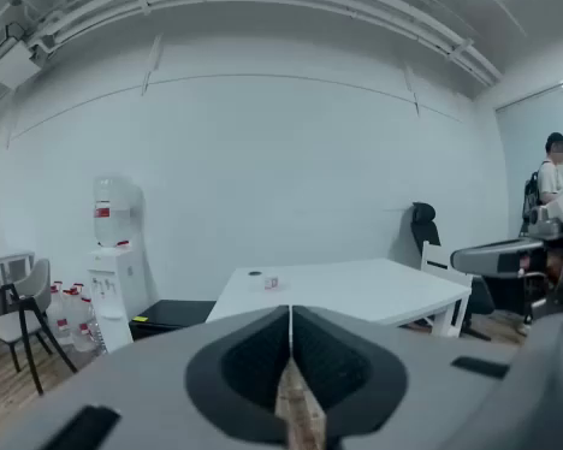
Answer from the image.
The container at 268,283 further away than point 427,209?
No.

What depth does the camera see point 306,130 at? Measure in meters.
1.208 meters.

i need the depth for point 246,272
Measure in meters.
0.895 meters.

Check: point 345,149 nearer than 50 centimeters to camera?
No.

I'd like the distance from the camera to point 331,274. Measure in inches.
31.9 inches.

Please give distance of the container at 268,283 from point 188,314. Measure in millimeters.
658 millimeters.

